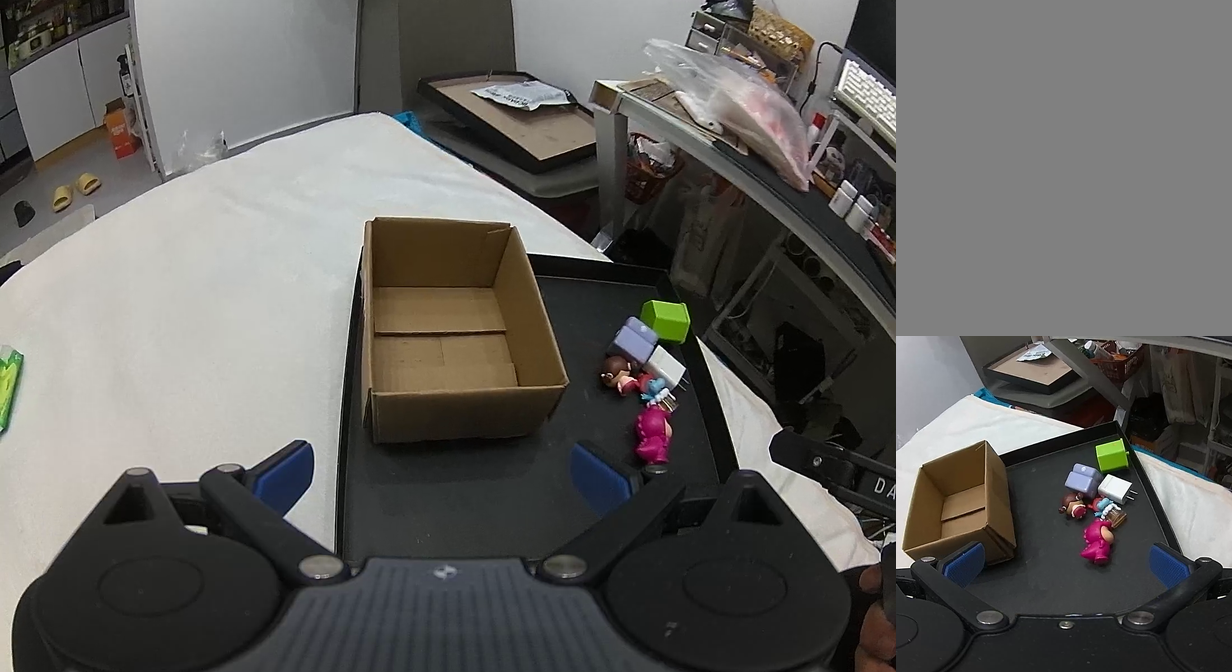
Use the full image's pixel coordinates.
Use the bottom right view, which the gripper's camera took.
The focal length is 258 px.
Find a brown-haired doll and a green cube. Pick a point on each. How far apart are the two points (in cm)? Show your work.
Brown-haired doll: at (1073, 507), depth ≈ 38.7 cm
Green cube: at (1112, 455), depth ≈ 40.6 cm
Offset across the image ≈ 10.2 cm
Depth offset = 40.6 - 38.7 = 1.9 cm
Straight-line distance = √(offset across the image² + depth offset²) = √(10.2² + 1.9²) = 10.4 cm
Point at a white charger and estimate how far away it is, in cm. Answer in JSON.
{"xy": [1116, 489], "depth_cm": 39.1}
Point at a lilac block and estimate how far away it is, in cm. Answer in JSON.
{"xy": [1082, 480], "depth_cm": 39.5}
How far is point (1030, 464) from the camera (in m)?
0.507
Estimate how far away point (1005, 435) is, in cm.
61.2
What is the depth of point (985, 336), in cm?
88.4
